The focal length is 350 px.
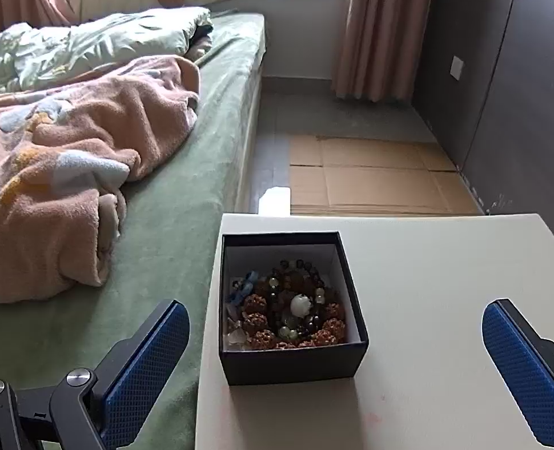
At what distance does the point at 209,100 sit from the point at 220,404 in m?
0.564

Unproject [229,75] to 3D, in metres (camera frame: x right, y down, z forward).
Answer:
(-0.121, -0.345, 0.768)

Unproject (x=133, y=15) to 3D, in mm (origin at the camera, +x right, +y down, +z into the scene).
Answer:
(-459, -605, 857)

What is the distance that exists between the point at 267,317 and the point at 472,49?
132.4cm

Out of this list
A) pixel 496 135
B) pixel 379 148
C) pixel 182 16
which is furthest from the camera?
pixel 379 148

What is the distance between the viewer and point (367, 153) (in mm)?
1361

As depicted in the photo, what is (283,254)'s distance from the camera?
0.314 m

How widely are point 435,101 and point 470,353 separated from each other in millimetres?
1477

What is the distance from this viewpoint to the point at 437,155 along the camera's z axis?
4.495ft

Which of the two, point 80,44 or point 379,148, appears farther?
point 379,148

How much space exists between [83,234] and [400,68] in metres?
1.675

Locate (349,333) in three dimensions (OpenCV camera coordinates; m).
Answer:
(0.056, 0.087, 0.269)

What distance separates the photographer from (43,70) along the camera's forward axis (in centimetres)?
70.6

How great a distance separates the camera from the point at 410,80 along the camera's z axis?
5.255 ft

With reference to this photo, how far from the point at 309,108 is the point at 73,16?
1414mm

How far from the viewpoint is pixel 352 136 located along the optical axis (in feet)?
4.805

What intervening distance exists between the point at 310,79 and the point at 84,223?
1.655 metres

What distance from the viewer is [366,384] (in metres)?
0.260

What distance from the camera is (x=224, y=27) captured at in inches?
45.73

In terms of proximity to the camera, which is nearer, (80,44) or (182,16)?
(80,44)

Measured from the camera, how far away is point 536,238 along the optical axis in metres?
0.371

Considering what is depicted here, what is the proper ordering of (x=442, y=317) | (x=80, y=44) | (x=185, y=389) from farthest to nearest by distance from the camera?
1. (x=80, y=44)
2. (x=442, y=317)
3. (x=185, y=389)

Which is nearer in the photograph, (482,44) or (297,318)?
(297,318)
